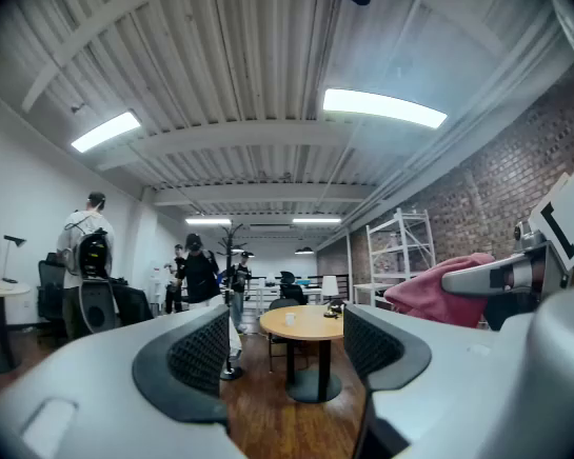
Would the cloth near [422, 295] be more than 0.11 meters from the camera in this shot? -> yep
Can you tell how far point [193, 266] is from the camera? Use meters. Tell me briefly. -> 1.61 meters, roughly.
From the camera's point of view, which is nearer: point [204, 102] or point [156, 301]? Tell me briefly. -> Going with point [204, 102].
Report the depth value at point [179, 202]. Use meters. Answer in a sentence. -> That's 2.86 meters.
Less than 0.8 meters from the camera: is that where point [208, 141] is? -> nope
